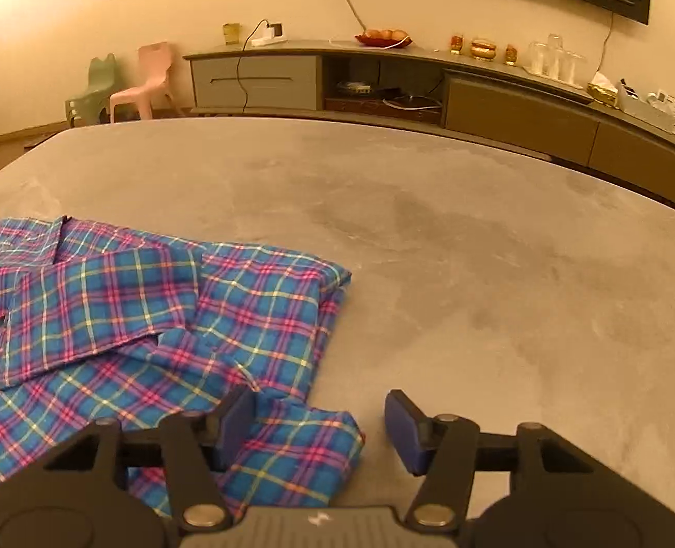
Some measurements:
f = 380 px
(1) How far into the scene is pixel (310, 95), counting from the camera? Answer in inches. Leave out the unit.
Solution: 56.3
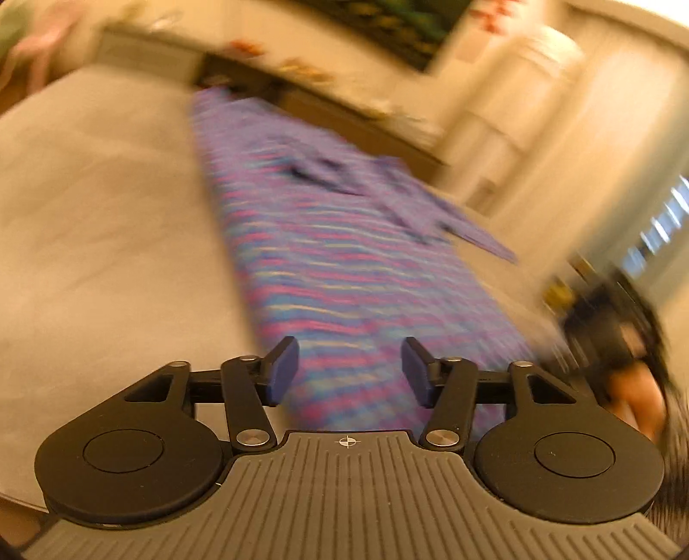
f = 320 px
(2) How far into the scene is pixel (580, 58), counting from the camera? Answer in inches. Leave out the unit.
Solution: 61.8
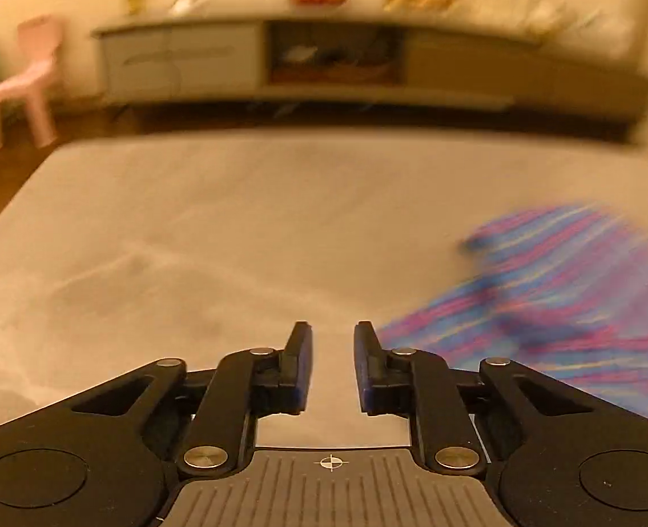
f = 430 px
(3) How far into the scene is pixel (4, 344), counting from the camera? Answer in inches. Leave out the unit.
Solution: 8.5
